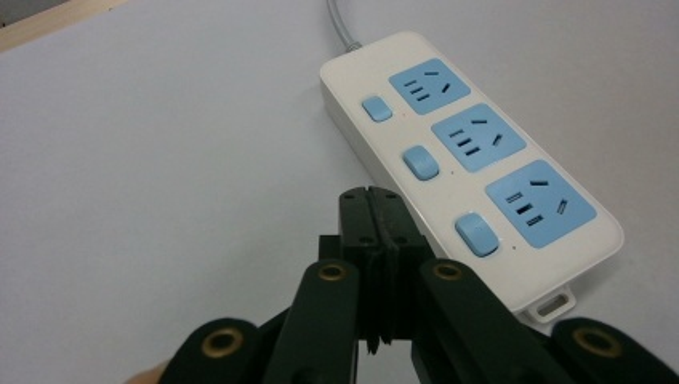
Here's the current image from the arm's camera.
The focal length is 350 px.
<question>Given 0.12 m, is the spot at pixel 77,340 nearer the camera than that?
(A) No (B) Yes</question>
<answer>(A)</answer>
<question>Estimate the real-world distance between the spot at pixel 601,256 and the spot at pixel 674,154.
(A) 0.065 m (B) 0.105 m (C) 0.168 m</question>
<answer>(B)</answer>
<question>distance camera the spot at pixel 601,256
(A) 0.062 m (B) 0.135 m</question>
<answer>(B)</answer>
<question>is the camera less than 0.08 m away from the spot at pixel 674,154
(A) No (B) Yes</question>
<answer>(A)</answer>
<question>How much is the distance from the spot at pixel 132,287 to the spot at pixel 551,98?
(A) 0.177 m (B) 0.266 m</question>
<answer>(B)</answer>
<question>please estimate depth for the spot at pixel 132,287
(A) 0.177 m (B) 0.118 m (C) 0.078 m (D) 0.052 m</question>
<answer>(A)</answer>
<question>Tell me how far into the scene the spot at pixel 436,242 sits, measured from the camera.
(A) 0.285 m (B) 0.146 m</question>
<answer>(B)</answer>
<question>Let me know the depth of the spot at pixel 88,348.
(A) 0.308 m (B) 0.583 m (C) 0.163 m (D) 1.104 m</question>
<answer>(C)</answer>
